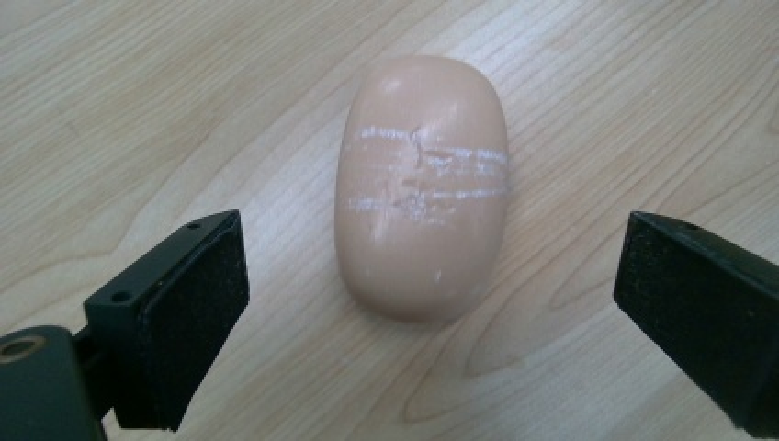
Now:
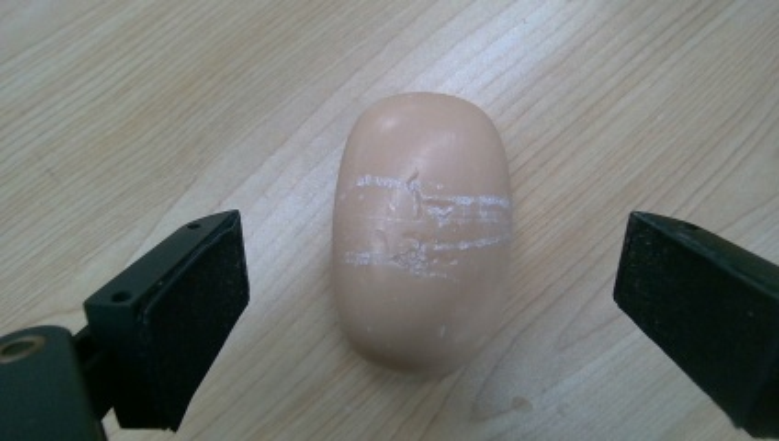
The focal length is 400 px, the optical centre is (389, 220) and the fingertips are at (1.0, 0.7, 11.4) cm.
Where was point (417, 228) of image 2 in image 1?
[418, 177]
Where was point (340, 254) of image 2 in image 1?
[343, 201]
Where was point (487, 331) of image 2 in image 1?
[482, 280]
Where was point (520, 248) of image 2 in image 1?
[517, 210]
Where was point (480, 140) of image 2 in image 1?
[480, 99]
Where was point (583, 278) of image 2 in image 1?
[577, 241]
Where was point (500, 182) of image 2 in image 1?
[498, 139]
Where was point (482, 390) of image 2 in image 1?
[476, 346]
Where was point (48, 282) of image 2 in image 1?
[63, 228]
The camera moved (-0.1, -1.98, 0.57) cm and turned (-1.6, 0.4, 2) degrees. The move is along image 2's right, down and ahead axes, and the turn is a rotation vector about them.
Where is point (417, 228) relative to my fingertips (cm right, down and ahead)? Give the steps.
Same point in image 1: (418, 177)
Lens distortion: small
Corrected for the turn = (418, 177) rotated by (1.6, -0.4, -2) degrees = (414, 165)
Shift in y = 165 - 228 = -63 px
Pixels from centre = 165 - 220 = -55 px
Depth = (focal length * move down - pixels from centre * move ahead) / shift = (400 * (-1.98) - (-55) * 0.57) / (-63) = (-792 - (-31.35)) / (-63) = -760.65 / (-63) = 12.1 cm
Right of the camera = (x - centre x) * depth / focal length = (417 - 389) * 12.1 / 400 = 0.8 cm
Down from the camera = (y - centre y) * depth / focal length = (228 - 220) * 12.1 / 400 = 0.2 cm
From the fingertips = (right, down, depth) - fingertips = (0.8, 0.2, 12.1) - (1.0, 0.7, 11.4) = (-0.2, -0.5, 0.7) cm
Between the fingers? maybe
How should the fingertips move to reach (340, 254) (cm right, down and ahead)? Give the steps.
Same point in image 1: (343, 201)
Lens distortion: small
Corrected for the turn = (343, 201) rotated by (1.6, -0.4, -2) degrees = (339, 191)
Shift in y = 191 - 254 = -63 px
Pixels from centre = 191 - 220 = -29 px
Depth = (focal length * move down - pixels from centre * move ahead) / shift = (400 * (-1.98) - (-29) * 0.57) / (-63) = (-792 - (-16.53)) / (-63) = -775.47 / (-63) = 12.3 cm
Right of the camera = (x - centre x) * depth / focal length = (340 - 389) * 12.3 / 400 = -1.5 cm
Down from the camera = (y - centre y) * depth / focal length = (254 - 220) * 12.3 / 400 = 1.0 cm
From the fingertips = (right, down, depth) - fingertips = (-1.5, 1.0, 12.3) - (1.0, 0.7, 11.4) = (-2.5, 0.3, 0.9) cm
Between the fingers? maybe
